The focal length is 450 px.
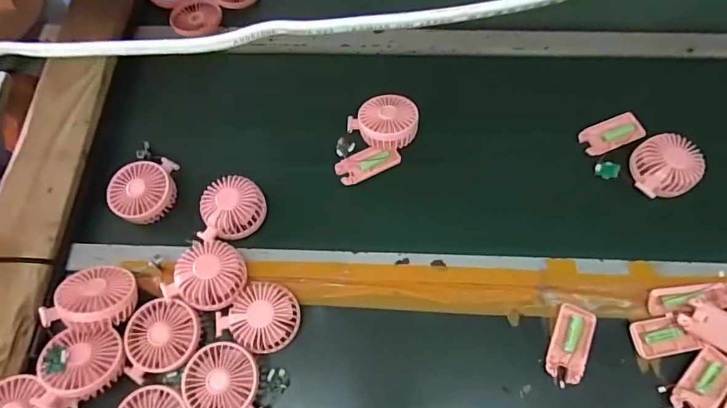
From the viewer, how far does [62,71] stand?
2.352 feet

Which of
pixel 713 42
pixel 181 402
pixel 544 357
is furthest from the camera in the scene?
pixel 713 42

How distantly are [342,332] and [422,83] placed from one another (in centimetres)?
43.3

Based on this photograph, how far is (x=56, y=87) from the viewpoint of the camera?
70.7 centimetres

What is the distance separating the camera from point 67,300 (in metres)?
0.553

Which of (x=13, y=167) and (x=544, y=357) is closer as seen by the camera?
(x=544, y=357)

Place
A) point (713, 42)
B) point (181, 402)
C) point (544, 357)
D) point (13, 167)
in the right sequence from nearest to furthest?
point (181, 402), point (544, 357), point (13, 167), point (713, 42)

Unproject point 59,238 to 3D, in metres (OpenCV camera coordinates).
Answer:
(-0.426, 0.049, 0.630)

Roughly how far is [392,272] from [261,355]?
20.6cm

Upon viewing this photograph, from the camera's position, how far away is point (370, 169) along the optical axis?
68.4cm

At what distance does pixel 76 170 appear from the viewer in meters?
0.673

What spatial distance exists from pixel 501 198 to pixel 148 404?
612mm

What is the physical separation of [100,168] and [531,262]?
0.653 m

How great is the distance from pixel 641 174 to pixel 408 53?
404 mm

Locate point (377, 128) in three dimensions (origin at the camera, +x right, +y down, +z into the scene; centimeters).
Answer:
(2.1, -11.2, 66.8)

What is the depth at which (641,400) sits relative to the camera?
0.569 m

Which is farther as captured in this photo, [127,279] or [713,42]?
[713,42]

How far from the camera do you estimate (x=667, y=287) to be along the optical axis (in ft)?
1.929

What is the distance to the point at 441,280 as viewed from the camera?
622mm

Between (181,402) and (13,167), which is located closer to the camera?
(181,402)

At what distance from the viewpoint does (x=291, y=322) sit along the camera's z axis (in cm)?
58.2

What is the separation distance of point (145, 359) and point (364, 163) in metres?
0.393

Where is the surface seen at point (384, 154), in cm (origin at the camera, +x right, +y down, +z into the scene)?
(3.2, -7.5, 67.8)
